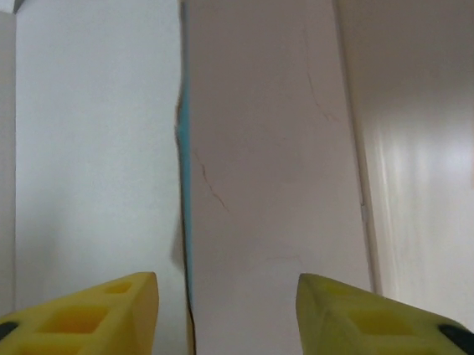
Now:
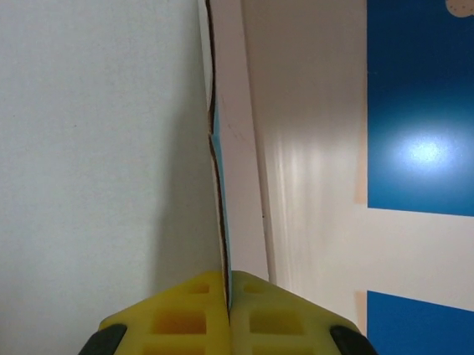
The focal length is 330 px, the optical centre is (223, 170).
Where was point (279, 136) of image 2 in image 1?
[378, 118]
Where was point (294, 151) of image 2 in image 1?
[395, 133]
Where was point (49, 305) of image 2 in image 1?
[146, 233]
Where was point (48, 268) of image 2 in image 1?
[146, 203]
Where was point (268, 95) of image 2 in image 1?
[365, 76]
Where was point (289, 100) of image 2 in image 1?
[388, 78]
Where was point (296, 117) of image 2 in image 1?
[397, 96]
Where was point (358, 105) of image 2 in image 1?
[470, 74]
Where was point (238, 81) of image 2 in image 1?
[327, 61]
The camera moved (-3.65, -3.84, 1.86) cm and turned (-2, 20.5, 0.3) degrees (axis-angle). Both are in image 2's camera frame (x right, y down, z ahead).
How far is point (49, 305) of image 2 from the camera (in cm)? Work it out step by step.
In image 1: (146, 233)
Lens distortion: small
Corrected for the turn = (146, 233) rotated by (2, -20.5, -0.3) degrees = (5, 231)
Parallax in y = 231 - 305 = -74 px
Pixels from centre = 231 - 170 = 61 px
Depth = (focal length · move down - pixels from centre · move ahead) / parallax = (330 · (-3.84) - 61 · 1.86) / (-74) = (-1267.2 - 113.46) / (-74) = -1380.66 / (-74) = 18.7 cm
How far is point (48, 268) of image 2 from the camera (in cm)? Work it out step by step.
In image 1: (146, 203)
Lens distortion: small
Corrected for the turn = (146, 203) rotated by (2, -20.5, -0.3) degrees = (4, 197)
Parallax in y = 197 - 268 = -71 px
Pixels from centre = 197 - 170 = 27 px
Depth = (focal length · move down - pixels from centre · move ahead) / parallax = (330 · (-3.84) - 27 · 1.86) / (-71) = (-1267.2 - 50.22) / (-71) = -1317.42 / (-71) = 18.6 cm
